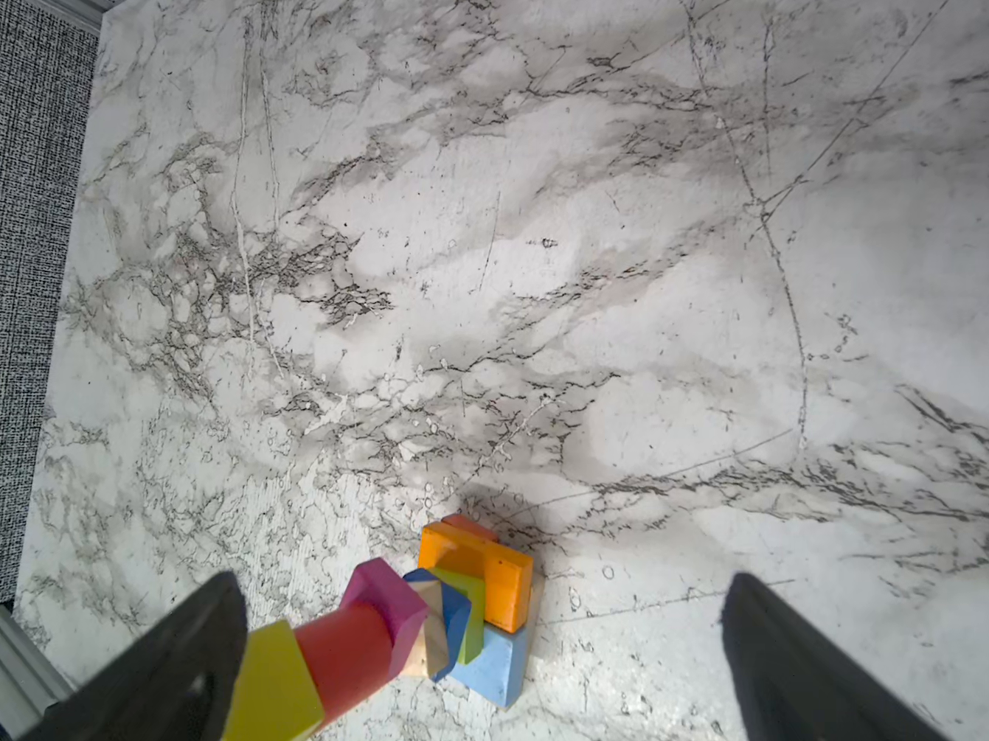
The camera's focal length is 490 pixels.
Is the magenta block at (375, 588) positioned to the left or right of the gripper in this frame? Left.
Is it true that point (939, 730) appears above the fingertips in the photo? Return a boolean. False.
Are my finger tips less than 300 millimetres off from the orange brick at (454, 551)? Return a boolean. True
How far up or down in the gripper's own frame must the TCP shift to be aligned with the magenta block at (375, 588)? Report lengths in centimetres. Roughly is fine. Down 8 centimetres.
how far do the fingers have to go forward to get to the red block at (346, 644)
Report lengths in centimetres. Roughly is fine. 4 centimetres.
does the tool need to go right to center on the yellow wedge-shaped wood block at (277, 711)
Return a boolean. False
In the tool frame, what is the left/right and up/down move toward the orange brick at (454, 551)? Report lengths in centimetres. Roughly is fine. Left 1 centimetre, down 12 centimetres.
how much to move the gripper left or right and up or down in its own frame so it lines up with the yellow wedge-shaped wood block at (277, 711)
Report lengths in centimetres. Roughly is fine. Left 6 centimetres, down 7 centimetres.
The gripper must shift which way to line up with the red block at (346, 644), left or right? Left.
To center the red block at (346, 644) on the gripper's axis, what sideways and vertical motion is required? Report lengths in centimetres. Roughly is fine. The gripper should go 5 centimetres left and 8 centimetres down.
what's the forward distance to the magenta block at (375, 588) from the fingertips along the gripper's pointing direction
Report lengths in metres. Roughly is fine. 0.07 metres.
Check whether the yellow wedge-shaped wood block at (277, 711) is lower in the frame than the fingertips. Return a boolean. True.
